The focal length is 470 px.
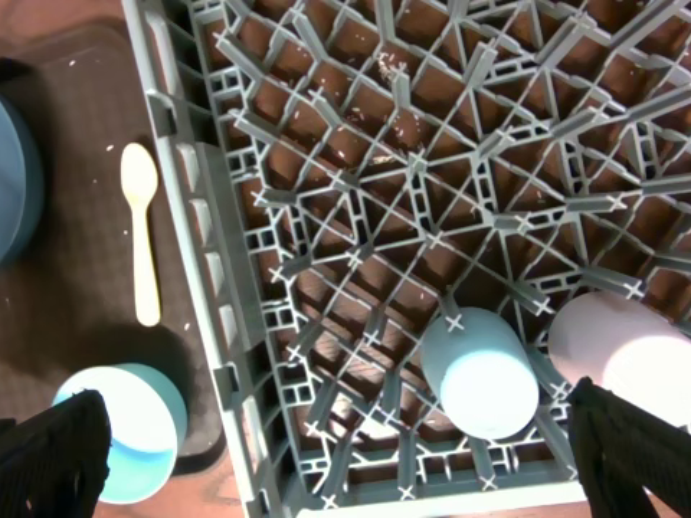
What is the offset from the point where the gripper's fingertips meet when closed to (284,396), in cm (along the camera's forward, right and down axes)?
(30.1, -4.9, 8.2)

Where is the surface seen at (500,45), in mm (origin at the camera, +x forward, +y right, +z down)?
(348, 115, -159)

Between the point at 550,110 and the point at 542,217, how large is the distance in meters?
0.080

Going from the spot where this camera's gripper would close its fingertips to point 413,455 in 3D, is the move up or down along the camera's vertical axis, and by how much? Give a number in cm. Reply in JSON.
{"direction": "down", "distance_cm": 11.4}

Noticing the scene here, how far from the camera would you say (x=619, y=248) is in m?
0.357

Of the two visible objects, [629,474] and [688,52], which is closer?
[629,474]

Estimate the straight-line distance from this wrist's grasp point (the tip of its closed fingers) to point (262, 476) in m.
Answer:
0.280

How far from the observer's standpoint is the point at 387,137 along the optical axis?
0.376 meters

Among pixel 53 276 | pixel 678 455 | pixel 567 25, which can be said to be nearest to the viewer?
pixel 678 455

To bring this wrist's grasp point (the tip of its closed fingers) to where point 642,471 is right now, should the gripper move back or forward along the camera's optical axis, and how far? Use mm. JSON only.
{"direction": "back", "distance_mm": 19}

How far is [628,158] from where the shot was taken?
1.135ft

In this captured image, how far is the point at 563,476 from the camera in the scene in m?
0.361

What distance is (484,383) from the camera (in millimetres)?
281

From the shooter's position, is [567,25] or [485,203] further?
[485,203]

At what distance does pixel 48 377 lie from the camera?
0.441m

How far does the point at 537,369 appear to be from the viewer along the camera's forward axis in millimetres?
319

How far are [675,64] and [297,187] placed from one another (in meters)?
0.282

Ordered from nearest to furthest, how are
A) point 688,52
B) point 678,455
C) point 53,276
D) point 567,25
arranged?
1. point 678,455
2. point 567,25
3. point 688,52
4. point 53,276

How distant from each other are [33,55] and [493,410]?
1.587 feet

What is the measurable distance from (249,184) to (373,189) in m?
0.105

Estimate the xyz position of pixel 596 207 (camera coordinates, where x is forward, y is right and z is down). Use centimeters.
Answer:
(31.4, 16.7, -3.4)

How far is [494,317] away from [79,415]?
304 mm

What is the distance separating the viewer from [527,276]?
1.204 feet

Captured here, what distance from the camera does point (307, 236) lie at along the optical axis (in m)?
0.380

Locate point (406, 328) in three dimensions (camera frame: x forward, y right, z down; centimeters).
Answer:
(37.3, 4.8, 5.5)

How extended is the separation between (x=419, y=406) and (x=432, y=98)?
25.1 cm

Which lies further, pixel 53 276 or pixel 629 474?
pixel 53 276
